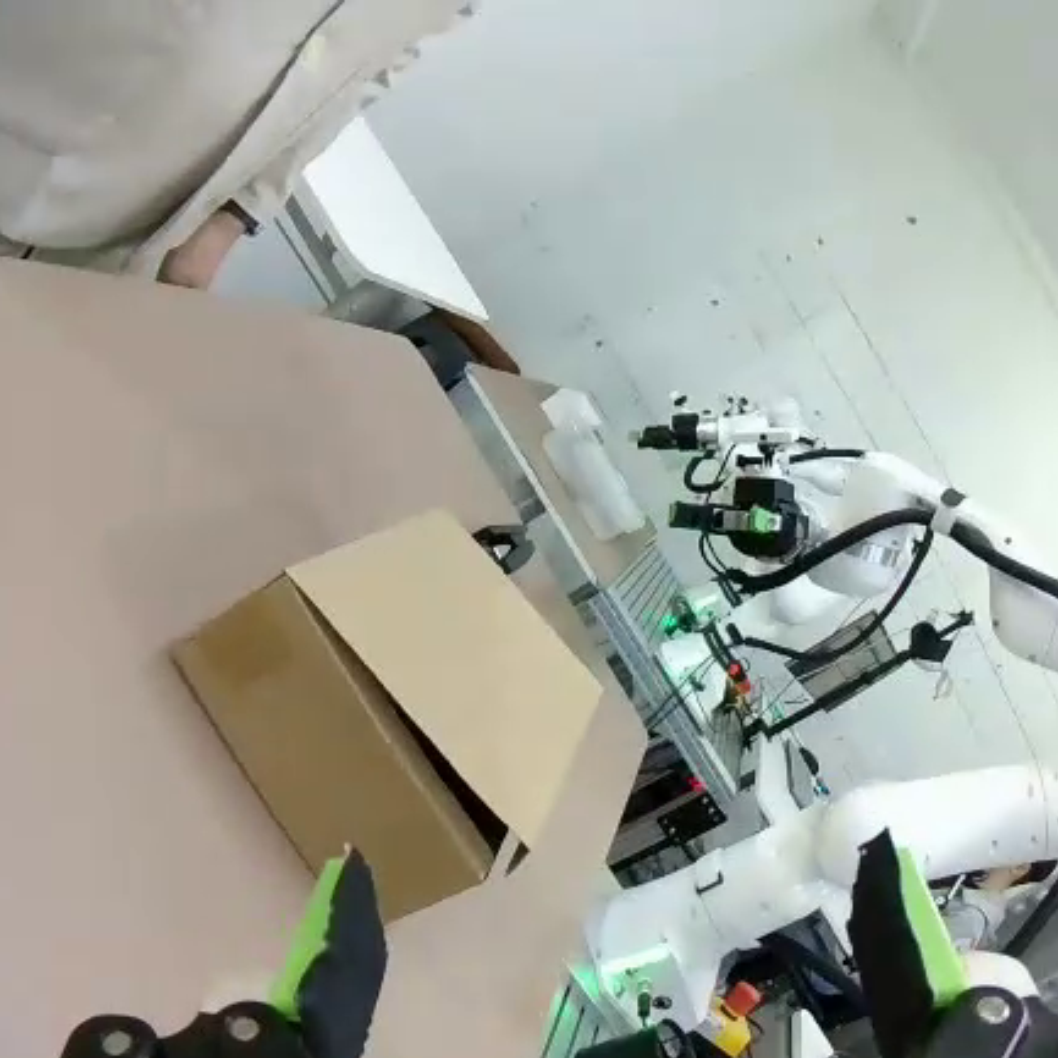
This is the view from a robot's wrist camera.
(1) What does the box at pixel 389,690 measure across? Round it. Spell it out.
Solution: Seven inches
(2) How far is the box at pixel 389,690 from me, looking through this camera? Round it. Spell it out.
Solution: Sixteen inches
